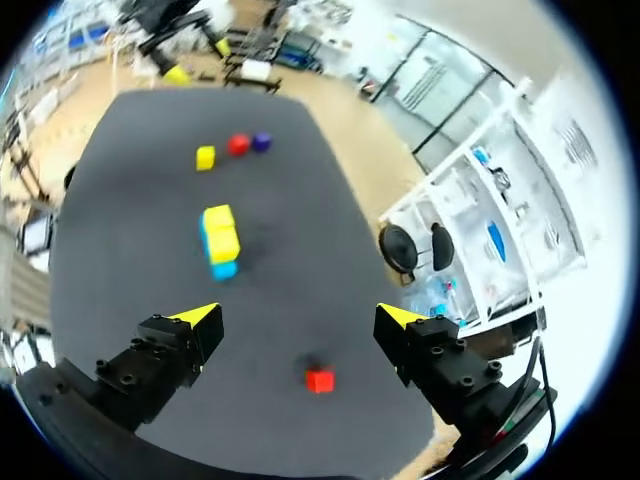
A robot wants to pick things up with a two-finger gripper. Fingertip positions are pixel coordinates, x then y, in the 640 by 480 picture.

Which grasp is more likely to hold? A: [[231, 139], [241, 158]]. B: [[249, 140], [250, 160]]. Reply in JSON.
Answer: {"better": "A", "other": "slips"}

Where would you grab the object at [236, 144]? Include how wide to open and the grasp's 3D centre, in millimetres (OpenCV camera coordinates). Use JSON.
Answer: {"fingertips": [[225, 151], [249, 146]], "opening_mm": 62, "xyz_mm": [-150, -186, 429]}

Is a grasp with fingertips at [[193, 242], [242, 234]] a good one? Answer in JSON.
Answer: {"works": true}

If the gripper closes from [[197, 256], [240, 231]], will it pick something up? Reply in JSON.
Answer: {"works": true}

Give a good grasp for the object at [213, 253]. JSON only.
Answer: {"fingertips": [[198, 243], [238, 237]]}

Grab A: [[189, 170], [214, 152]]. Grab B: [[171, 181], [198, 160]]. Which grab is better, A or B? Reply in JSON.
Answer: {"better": "A", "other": "finger_hits_object"}

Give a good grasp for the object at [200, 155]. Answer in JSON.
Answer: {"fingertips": [[192, 162], [217, 160]]}

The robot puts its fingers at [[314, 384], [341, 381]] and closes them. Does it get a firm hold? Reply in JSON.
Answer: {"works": false, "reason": "finger_hits_object"}

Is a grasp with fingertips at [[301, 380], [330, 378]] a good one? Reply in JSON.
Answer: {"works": true}

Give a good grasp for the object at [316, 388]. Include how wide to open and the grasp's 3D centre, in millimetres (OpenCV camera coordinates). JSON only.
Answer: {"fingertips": [[297, 365], [337, 379]], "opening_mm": 75, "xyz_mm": [20, 218, 275]}

